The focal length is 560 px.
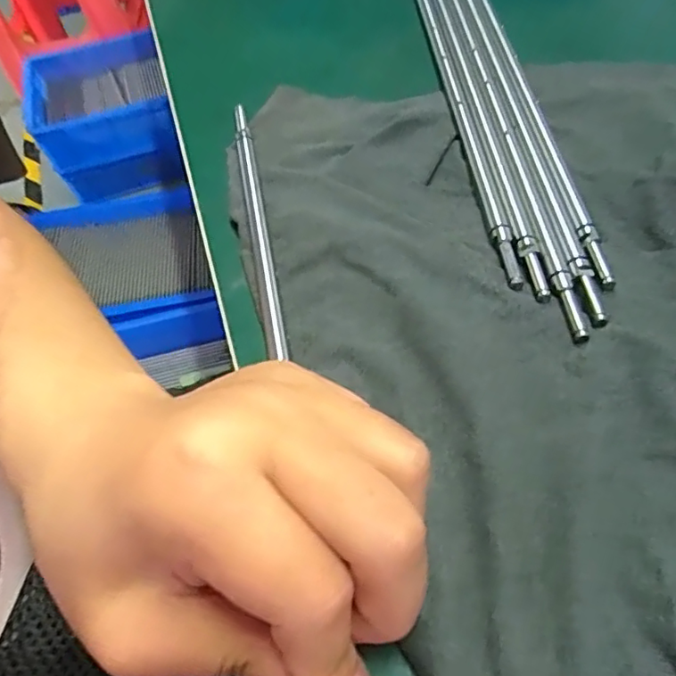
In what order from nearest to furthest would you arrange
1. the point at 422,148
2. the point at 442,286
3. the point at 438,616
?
1. the point at 438,616
2. the point at 442,286
3. the point at 422,148

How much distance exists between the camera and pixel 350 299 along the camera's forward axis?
0.680ft

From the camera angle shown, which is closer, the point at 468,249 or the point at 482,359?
the point at 482,359

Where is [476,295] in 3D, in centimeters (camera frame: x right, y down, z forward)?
(5.1, -1.6, 20.1)

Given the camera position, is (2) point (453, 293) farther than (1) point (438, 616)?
Yes

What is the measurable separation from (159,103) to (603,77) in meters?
1.108

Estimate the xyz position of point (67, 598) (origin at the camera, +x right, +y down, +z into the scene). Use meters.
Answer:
(-0.064, 0.062, 0.142)

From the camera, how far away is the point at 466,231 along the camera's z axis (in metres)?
0.219

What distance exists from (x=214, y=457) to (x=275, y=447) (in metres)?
0.013

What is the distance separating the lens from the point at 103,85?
4.056ft

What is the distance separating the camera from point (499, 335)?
7.53 inches

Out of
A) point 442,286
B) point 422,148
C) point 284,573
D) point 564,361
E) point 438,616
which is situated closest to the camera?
point 284,573

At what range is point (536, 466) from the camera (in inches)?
6.35

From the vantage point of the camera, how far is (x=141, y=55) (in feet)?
4.213

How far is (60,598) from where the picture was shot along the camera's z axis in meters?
0.145

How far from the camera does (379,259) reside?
0.209 metres

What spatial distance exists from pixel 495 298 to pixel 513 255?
2.0 cm

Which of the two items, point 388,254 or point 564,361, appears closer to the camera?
point 564,361

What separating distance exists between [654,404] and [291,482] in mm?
116

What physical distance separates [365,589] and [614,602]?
0.235ft

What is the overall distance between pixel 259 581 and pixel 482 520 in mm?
69

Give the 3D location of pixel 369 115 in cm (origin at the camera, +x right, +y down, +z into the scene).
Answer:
(1.6, -10.5, 26.4)

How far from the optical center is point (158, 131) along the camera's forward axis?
120.8 cm
